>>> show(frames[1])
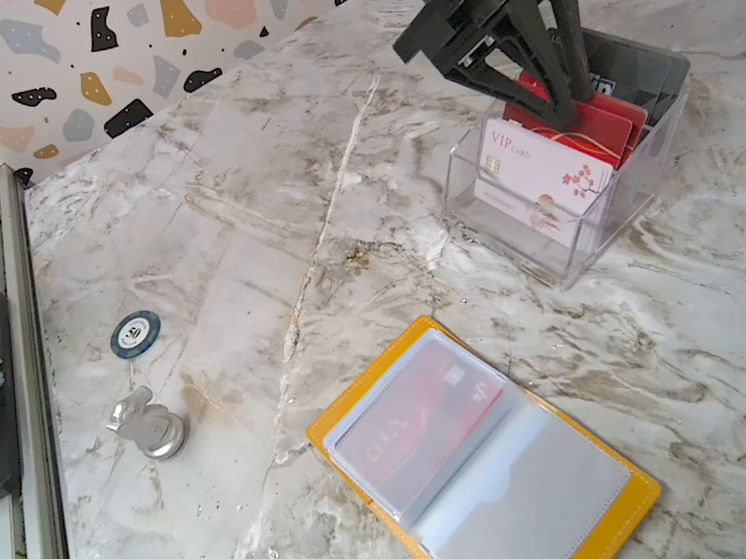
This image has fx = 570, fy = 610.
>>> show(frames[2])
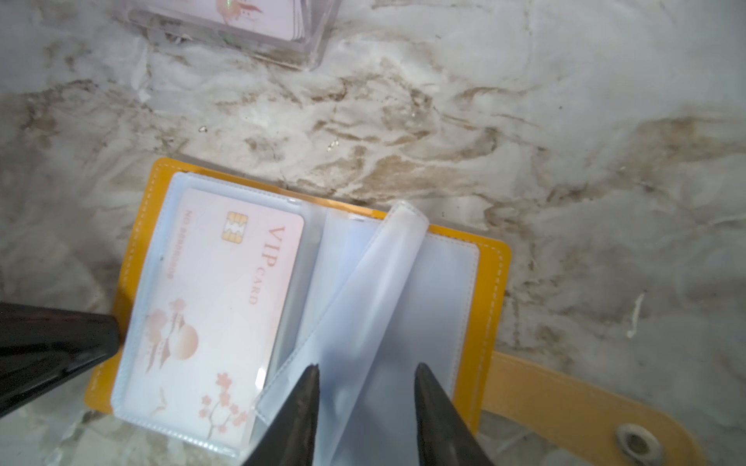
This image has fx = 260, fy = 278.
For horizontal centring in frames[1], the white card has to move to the left.
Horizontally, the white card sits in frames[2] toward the left.
